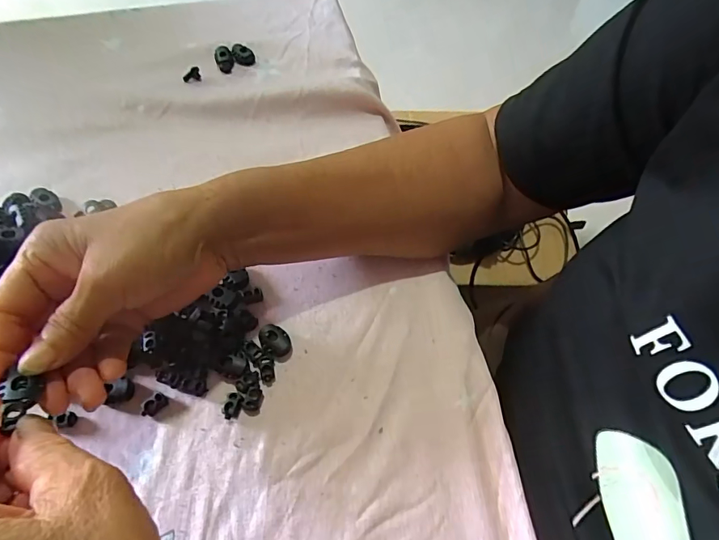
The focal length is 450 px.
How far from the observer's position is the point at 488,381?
0.29 metres

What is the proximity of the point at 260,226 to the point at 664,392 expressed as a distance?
8.30 inches

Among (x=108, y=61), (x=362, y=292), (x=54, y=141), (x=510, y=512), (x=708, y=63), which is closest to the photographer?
(x=708, y=63)

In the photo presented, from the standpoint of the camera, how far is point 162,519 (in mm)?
246

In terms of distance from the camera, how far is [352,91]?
40.2 centimetres

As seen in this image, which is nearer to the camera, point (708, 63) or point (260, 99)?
point (708, 63)

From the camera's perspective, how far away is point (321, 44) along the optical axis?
45.7 cm

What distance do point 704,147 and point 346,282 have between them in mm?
212

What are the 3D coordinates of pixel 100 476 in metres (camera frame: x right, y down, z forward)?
(-0.096, 0.077, 0.165)

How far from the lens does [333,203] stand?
278mm

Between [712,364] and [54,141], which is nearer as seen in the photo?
[712,364]

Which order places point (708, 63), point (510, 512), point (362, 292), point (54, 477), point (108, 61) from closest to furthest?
point (54, 477), point (708, 63), point (510, 512), point (362, 292), point (108, 61)

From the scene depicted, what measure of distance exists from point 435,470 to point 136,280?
0.20m

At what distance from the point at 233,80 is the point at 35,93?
164mm

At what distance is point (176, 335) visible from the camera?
295mm

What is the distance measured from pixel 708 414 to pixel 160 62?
1.608 feet

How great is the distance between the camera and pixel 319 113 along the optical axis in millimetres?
402

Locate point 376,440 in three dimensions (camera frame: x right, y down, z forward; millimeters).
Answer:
(10, 103, 272)

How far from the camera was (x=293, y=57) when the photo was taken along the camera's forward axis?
44.4 centimetres

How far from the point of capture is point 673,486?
18.2cm

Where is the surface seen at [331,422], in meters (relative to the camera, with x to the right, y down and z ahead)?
(-0.017, 0.094, 0.277)

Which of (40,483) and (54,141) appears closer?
(40,483)

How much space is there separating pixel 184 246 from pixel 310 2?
36.7 centimetres
